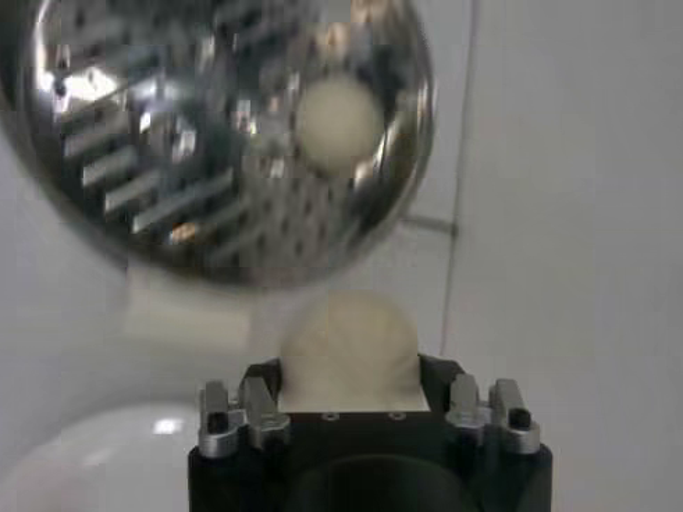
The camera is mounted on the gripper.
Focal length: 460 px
Question: What's the camera's distance to the steamer near (135, 141)?
Answer: I'd say 0.335 m.

Question: What's the depth to the spot at (34, 112)?
Answer: Depth: 0.308 m.

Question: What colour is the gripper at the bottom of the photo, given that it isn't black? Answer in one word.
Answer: Black

Question: Give me the range from the camera to the spot at (429, 214).
Answer: That's 0.609 m.

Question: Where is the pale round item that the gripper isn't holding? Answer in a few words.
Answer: In the shiny metal container

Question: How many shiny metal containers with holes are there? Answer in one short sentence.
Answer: There is one shiny metal container with holes.

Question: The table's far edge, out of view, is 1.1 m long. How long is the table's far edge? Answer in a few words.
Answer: 1.1 m

